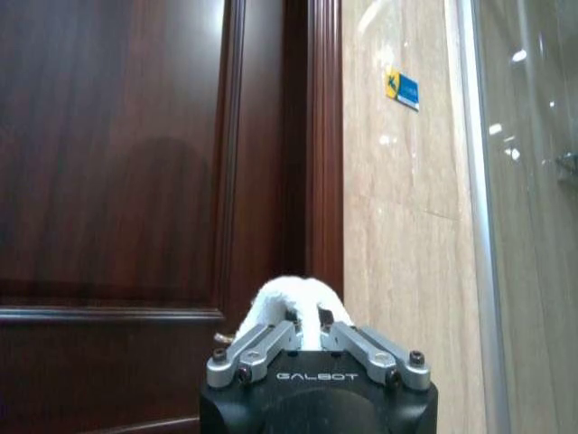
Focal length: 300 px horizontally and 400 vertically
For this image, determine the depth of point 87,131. Its depth is about 0.473 m.
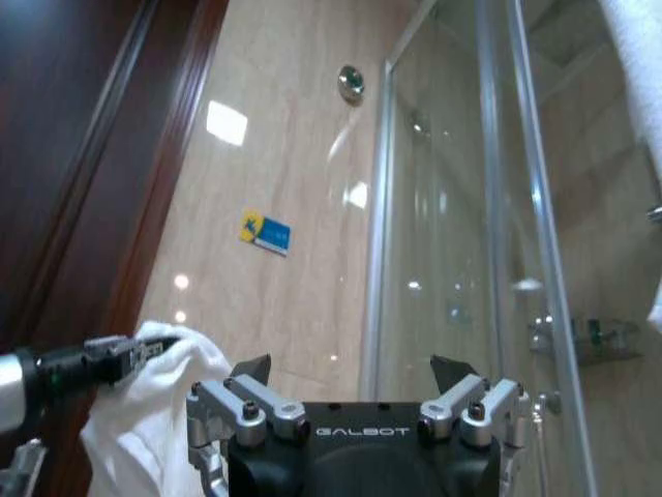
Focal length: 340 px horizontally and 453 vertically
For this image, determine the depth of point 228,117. Its depth is about 0.840 m.
